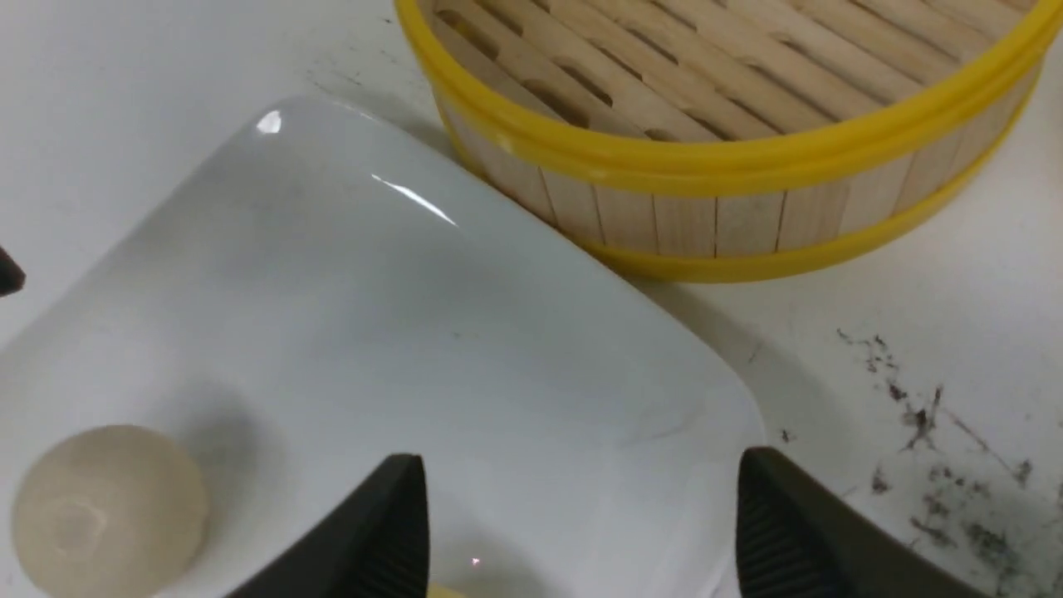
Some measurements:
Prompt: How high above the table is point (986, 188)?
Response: 0.0 cm

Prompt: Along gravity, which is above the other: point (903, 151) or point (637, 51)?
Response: Point (903, 151)

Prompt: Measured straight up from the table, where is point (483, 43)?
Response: 2.9 cm

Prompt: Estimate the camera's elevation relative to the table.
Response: 23.6 cm

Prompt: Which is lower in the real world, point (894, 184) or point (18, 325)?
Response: Point (18, 325)

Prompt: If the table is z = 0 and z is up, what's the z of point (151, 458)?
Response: 2.9 cm

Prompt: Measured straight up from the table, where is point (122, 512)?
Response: 3.1 cm

